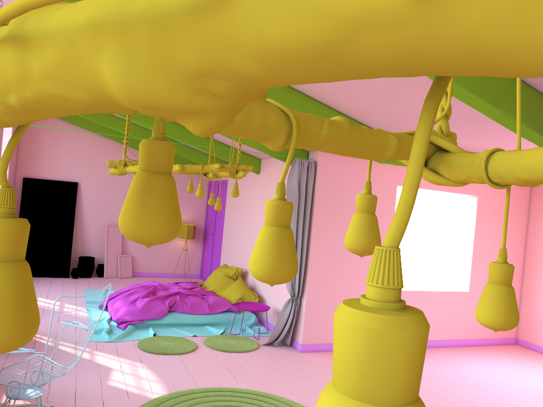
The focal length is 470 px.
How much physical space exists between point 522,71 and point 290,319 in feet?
22.4

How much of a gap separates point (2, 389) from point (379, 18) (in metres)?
5.54

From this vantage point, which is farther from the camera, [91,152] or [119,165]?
[91,152]

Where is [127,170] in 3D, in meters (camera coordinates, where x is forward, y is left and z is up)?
(5.94, 1.82, 0.48)

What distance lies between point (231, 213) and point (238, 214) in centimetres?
44

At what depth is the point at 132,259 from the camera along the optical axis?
11.7 m

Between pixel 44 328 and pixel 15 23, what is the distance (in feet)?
23.9

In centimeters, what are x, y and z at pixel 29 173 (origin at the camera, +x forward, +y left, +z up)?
(1074, 552, 82)

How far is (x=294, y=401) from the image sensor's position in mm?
4916

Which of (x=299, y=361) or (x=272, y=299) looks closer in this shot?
(x=299, y=361)

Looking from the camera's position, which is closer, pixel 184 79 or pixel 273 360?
pixel 184 79

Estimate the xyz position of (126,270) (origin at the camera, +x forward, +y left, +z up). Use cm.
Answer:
(1146, 353, -150)

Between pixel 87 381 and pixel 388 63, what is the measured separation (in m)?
5.55

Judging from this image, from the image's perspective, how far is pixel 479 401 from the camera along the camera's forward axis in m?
5.52

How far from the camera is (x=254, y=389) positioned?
207 inches

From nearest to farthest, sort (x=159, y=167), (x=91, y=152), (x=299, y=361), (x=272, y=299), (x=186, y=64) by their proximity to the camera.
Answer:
(x=186, y=64) < (x=159, y=167) < (x=299, y=361) < (x=272, y=299) < (x=91, y=152)

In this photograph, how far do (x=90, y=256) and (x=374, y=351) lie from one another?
39.1 ft

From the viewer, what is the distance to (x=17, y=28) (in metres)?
0.42

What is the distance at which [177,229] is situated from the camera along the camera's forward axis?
2.51 ft

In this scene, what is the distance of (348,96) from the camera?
447 cm

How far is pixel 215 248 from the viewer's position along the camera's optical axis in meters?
11.3

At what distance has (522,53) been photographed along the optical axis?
0.71ft

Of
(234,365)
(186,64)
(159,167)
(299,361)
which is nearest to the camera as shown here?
(186,64)
